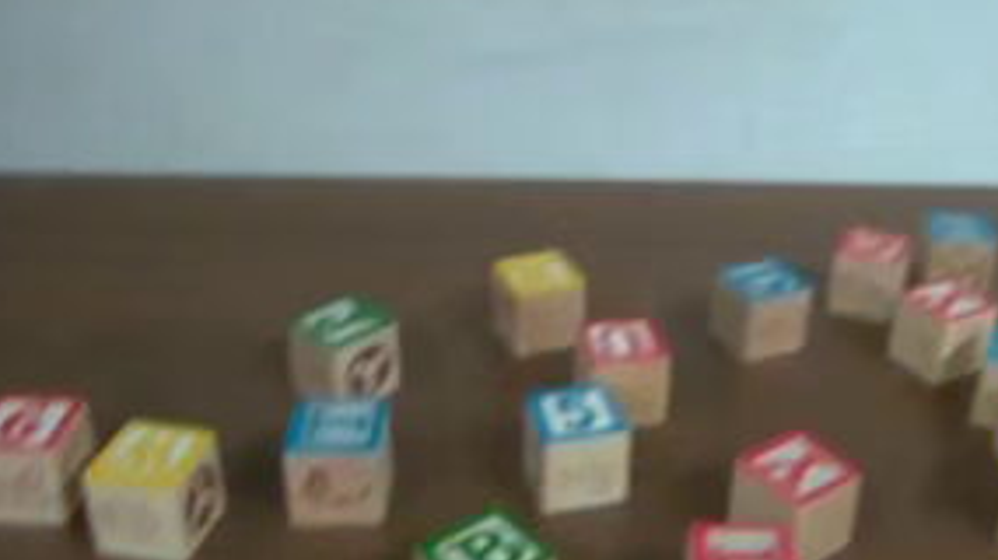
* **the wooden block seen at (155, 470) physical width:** 4.5 cm.
